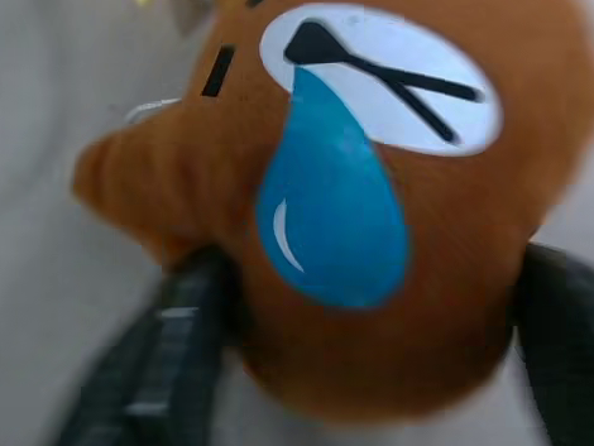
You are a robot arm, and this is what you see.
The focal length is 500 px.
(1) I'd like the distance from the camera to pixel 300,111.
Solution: 0.083m
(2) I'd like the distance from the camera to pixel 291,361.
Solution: 0.087m
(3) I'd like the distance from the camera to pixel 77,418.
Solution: 0.062m
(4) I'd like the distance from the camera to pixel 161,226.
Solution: 0.097m
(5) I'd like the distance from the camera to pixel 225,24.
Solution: 0.099m
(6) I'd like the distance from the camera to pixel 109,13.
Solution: 0.139m
